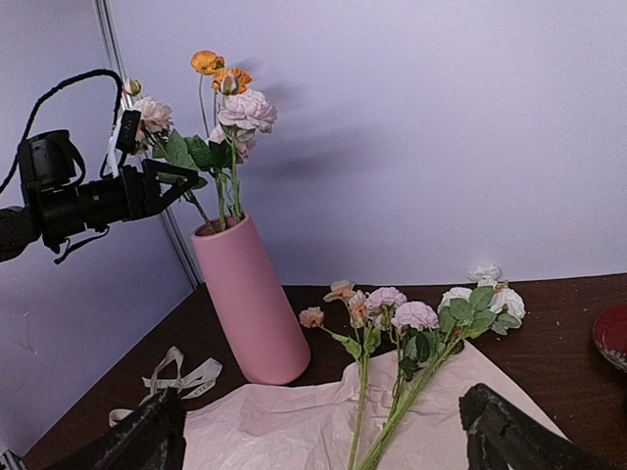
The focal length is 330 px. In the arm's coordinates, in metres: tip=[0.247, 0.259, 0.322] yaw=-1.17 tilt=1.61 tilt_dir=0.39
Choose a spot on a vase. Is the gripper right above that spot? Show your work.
Vase: pixel (265, 335)
Where the gripper would land: below the picture
Gap right in the picture ≈ -0.137 m
Gap up in the picture ≈ 0.307 m
Picture right, in the arm's axes = (cos(yaw), sin(yaw)) = (cos(-1.17), sin(-1.17)) = (0.390, -0.921)
Picture up, in the arm's axes = (-sin(yaw), cos(yaw)) = (0.921, 0.390)
Move = gap right * picture right + gap up * picture up = -0.137 * (0.390, -0.921) + 0.307 * (0.921, 0.390) = (0.229, 0.246) m
New position = tip + move = (0.247, 0.259) + (0.229, 0.246) = (0.476, 0.505) m
Length of the move = sqrt(0.229^2 + 0.246^2) = 0.336 m
Lined up (within 0.02 m)? 0.336 >= 0.02, so no
